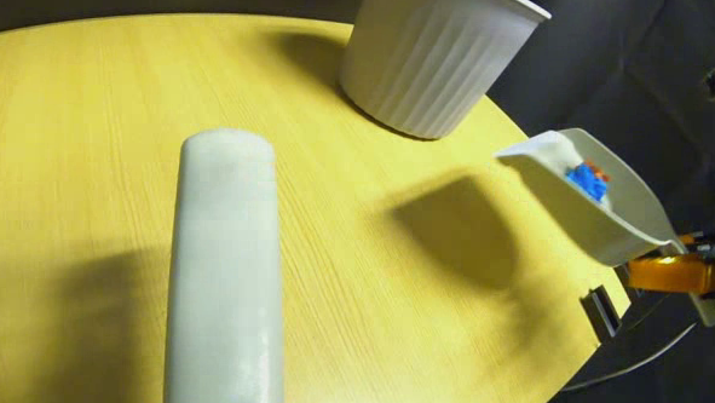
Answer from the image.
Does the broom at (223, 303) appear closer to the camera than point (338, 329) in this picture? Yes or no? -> Yes.
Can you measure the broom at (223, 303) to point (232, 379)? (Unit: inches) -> 1.1 inches.
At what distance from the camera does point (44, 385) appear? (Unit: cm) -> 14.9 centimetres.
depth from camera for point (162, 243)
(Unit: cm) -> 25.4 centimetres.
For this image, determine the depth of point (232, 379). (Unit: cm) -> 9.7 centimetres.
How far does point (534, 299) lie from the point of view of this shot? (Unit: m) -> 0.393 metres.
